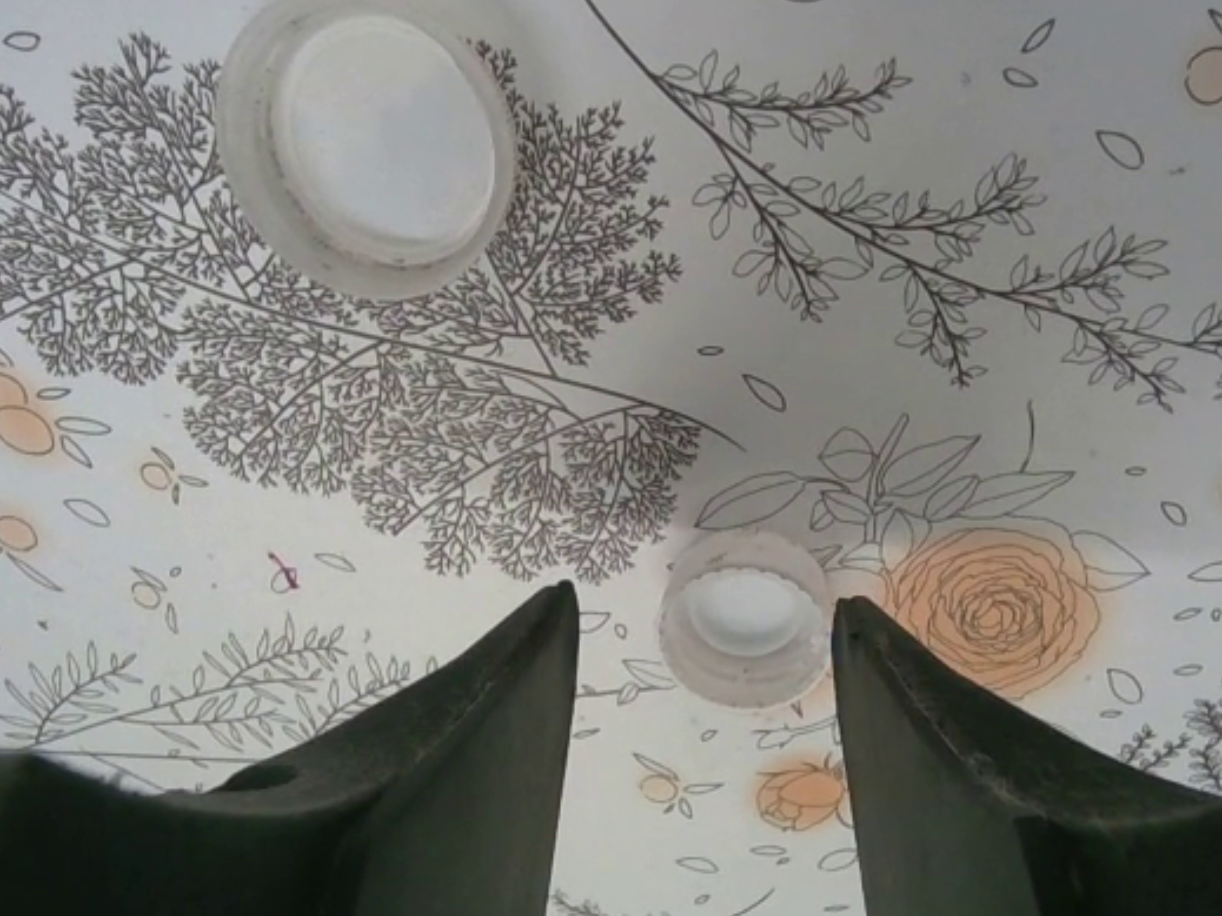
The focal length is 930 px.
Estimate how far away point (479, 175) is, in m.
0.139
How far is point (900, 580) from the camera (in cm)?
16.7
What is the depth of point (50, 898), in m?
0.036
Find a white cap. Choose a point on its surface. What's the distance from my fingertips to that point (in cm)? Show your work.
Where the fingertips would meet: pixel (704, 614), depth: about 14.9 cm
White cap: pixel (745, 615), depth: about 16.4 cm
Ahead = object depth - fingertip depth = 16.4 - 14.9 = 1.5 cm
Right of the fingertips: about 0.7 cm
Down from the fingertips: about 0.2 cm
Straight-line distance = sqrt(ahead^2 + right^2 + down^2) = sqrt(1.5^2 + 0.7^2 + 0.2^2) = 1.7 cm
